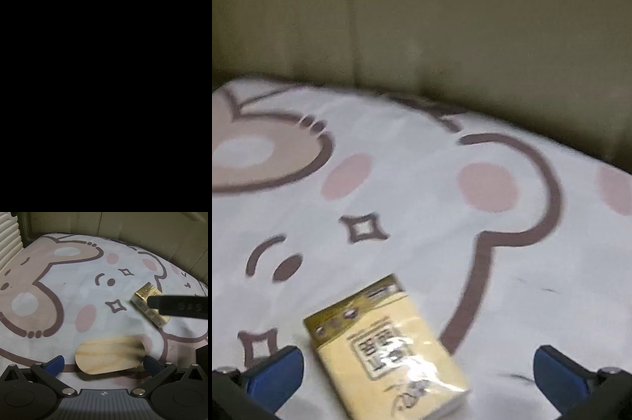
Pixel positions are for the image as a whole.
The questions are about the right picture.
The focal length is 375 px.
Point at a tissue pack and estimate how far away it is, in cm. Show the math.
Pixel: (386, 361)
Edge pixels: (335, 390), (433, 332)
Size in pixels = sqrt((433 - 335)^2 + (390 - 332)^2) = 114 px
Actual size: about 5.4 cm
Depth = focal length * actual size / size in pixels = 375 * 5.4 / 114 = 17.8 cm
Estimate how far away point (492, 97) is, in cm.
30.9
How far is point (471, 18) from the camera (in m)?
0.257
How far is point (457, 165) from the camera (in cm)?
27.8
